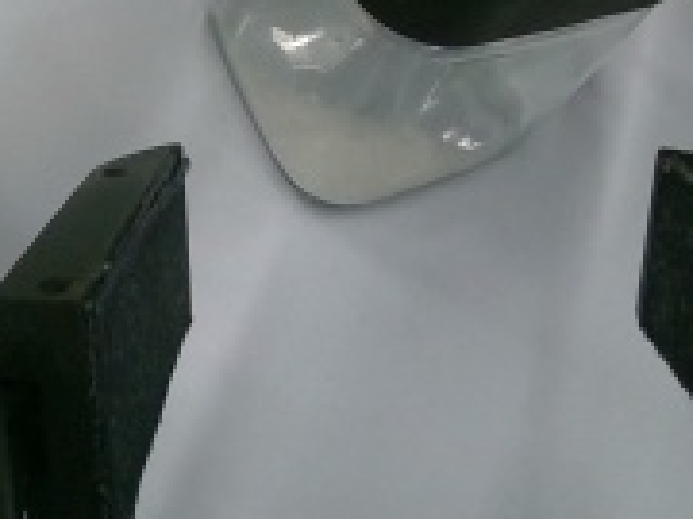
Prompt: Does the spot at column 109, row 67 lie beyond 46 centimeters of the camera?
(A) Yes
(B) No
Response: B

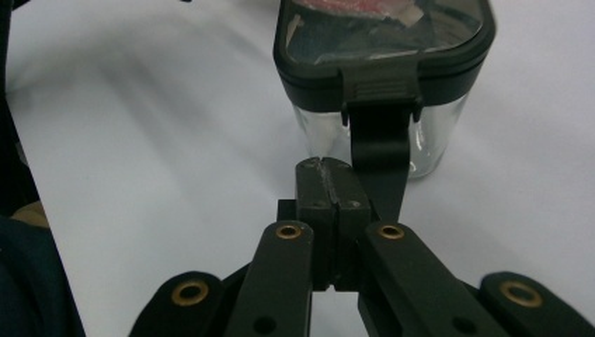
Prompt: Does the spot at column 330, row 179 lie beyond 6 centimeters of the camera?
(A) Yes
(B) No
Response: A

